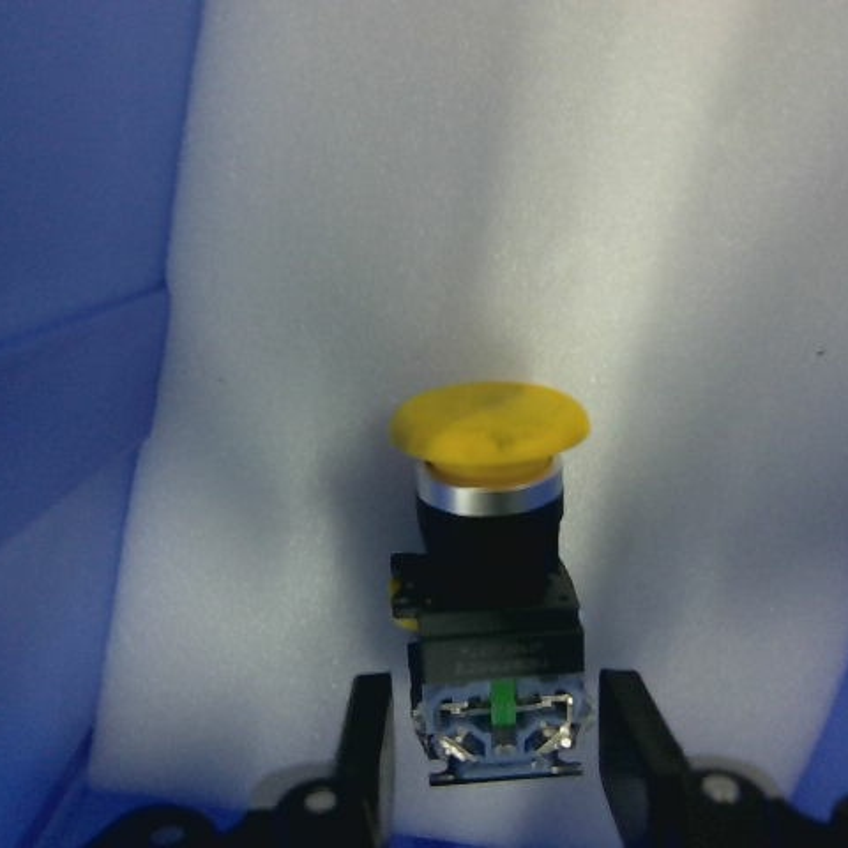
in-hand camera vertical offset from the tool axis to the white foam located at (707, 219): up: 0.10 m
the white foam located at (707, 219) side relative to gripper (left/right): right
